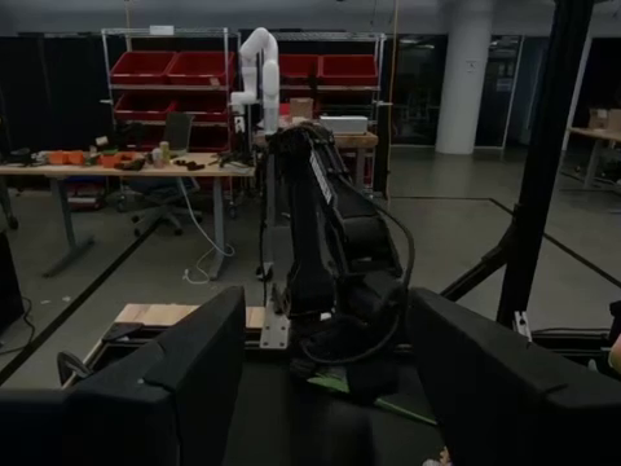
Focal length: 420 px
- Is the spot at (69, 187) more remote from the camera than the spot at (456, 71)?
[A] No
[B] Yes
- [A]
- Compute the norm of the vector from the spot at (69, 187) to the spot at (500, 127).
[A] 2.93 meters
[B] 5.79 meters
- [B]
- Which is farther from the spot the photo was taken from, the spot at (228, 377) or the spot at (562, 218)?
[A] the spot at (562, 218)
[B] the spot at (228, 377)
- [A]
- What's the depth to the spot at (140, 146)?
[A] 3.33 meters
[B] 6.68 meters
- [A]
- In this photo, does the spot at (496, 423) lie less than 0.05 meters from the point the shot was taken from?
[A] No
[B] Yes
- [A]
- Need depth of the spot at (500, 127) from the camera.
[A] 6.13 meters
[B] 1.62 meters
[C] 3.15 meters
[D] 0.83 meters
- [A]
